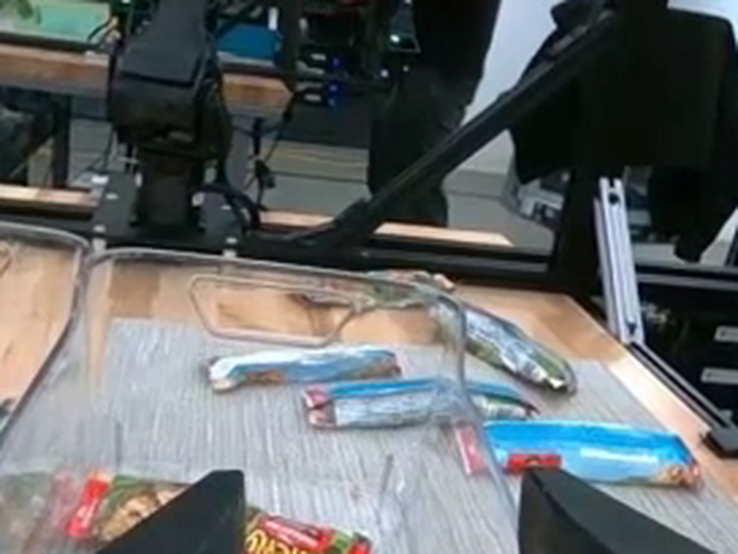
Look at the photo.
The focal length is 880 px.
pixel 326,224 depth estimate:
31.3 inches
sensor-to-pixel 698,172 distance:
106.2 inches
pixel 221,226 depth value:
29.2 inches
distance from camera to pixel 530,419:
20.7 inches
